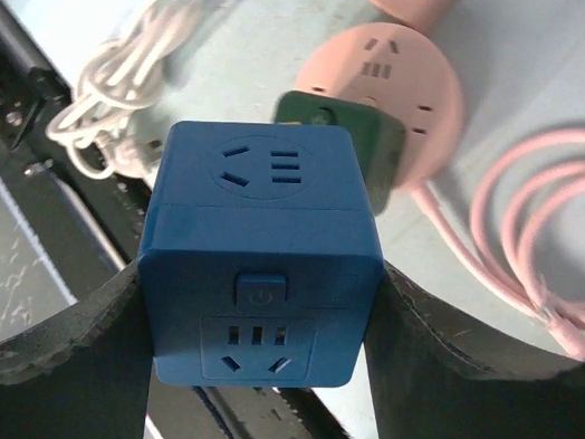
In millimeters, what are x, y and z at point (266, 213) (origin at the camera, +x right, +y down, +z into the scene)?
(-7, -1, 119)

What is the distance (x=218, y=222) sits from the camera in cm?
11.6

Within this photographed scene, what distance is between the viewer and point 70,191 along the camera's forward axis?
0.439m

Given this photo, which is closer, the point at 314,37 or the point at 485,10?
the point at 485,10

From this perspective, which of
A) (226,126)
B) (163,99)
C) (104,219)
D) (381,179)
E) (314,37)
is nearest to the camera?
(226,126)

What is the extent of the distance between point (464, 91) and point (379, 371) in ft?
0.699

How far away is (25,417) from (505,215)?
26.4 centimetres

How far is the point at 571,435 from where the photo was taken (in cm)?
5.1

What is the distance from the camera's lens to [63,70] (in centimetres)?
44.3

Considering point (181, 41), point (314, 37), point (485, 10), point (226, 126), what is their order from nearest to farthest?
point (226, 126), point (485, 10), point (314, 37), point (181, 41)

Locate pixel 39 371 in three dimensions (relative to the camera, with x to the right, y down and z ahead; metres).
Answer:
(-0.036, 0.022, 0.067)

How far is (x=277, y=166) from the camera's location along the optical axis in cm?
13.5

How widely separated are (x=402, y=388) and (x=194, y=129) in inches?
3.68

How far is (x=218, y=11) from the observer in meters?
0.360

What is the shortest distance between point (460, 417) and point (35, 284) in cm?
48.7

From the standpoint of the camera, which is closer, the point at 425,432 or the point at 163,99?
the point at 425,432

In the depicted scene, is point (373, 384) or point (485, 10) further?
point (485, 10)

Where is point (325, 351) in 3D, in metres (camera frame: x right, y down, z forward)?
(0.009, 0.036, 0.133)

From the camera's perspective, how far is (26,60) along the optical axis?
45.8 centimetres

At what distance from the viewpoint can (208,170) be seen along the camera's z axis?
13.1 cm

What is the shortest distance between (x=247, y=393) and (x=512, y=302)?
0.644ft

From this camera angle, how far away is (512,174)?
276mm

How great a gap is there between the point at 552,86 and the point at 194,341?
239mm
